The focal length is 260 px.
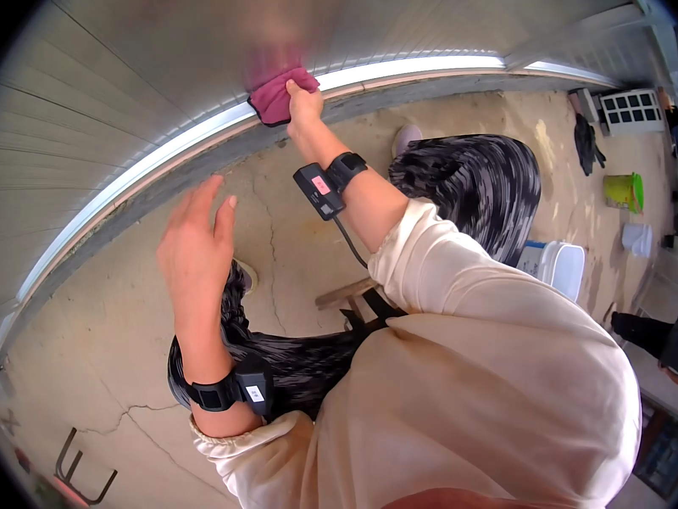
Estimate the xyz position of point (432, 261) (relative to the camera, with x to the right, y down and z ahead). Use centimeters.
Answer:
(9.3, 0.7, 24.9)

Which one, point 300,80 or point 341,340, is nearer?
point 300,80

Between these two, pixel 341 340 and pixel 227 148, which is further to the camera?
pixel 227 148

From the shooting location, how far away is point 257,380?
0.722 feet

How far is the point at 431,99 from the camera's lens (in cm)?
70.2

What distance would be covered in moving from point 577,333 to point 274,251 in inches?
27.19

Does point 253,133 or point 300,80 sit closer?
point 300,80

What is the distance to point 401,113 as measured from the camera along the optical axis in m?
0.701

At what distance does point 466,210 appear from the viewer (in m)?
0.358

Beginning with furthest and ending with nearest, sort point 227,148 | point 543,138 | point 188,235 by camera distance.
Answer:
point 543,138 → point 227,148 → point 188,235

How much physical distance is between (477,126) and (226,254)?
2.974 ft

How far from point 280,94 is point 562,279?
104.0cm

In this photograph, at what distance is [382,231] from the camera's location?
0.306 meters

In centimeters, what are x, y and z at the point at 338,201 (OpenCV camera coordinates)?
(-0.1, -6.2, 30.7)

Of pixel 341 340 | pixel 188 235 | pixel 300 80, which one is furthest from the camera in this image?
pixel 341 340

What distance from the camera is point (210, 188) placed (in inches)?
8.84

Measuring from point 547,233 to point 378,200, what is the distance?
1063mm

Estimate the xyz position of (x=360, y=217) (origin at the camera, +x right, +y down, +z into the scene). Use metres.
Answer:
(0.026, -0.045, 0.316)

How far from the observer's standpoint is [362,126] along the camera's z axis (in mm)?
695

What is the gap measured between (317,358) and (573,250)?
108.6cm

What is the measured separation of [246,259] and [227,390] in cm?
51.9

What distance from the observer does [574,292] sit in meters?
0.651

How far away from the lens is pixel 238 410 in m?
0.227
